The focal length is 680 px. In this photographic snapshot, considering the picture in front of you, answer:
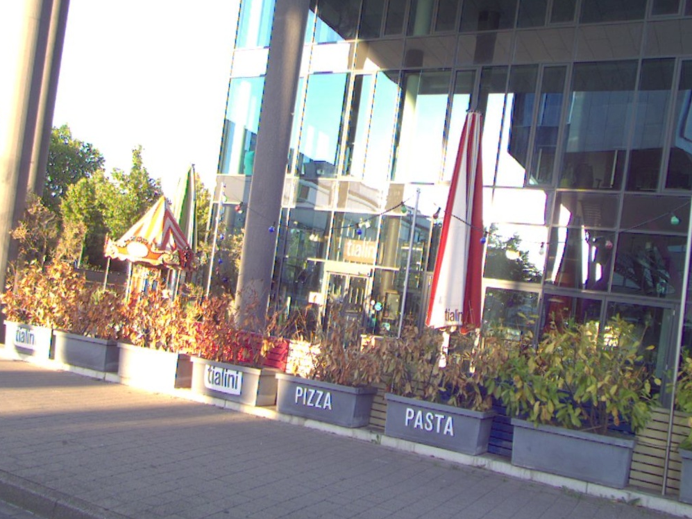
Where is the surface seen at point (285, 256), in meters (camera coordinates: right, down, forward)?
(-1.61, -0.07, 18.11)

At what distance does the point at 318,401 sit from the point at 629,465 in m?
3.02

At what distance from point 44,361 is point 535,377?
6715 millimetres

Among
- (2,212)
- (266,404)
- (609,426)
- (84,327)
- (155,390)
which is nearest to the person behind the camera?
(609,426)

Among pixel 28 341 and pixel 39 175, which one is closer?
pixel 28 341

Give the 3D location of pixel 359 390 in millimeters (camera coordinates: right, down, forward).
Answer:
(150, 1395, 7476)

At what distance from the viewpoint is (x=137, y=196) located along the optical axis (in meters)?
30.8

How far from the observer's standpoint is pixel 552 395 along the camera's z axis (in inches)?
241

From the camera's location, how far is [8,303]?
9898 mm

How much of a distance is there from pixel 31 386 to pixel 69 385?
469mm

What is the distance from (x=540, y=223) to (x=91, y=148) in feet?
236

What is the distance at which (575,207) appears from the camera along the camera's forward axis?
14.8 metres

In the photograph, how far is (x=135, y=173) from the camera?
3077 centimetres

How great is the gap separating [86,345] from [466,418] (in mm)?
5196

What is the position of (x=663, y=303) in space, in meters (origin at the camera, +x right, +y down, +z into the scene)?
(6.27, 0.85, 13.76)

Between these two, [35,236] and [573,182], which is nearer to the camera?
[35,236]

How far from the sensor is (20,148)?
11436mm

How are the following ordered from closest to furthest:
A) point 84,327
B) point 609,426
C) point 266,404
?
point 609,426 → point 266,404 → point 84,327

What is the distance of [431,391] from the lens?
22.9ft

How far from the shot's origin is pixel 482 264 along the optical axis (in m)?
10.8

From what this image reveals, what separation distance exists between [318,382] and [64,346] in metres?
3.83

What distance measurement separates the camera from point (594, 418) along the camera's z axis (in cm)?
622

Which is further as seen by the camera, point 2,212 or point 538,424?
point 2,212
